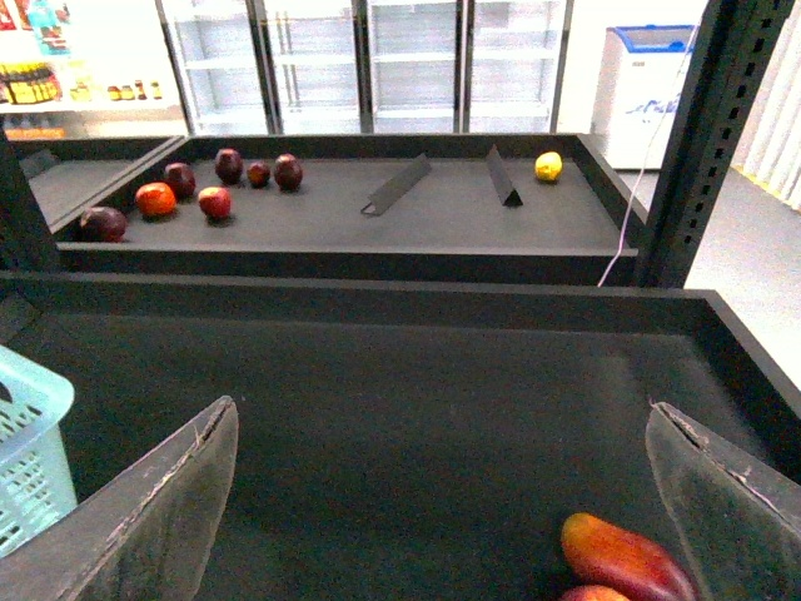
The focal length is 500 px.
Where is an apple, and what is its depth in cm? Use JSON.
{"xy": [214, 202], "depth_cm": 113.9}
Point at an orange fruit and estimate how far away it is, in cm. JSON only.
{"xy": [155, 198], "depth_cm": 116.4}
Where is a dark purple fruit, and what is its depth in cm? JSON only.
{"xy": [103, 224], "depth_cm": 102.5}
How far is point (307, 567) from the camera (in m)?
0.48
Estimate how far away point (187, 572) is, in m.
0.08
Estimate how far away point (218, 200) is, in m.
1.14
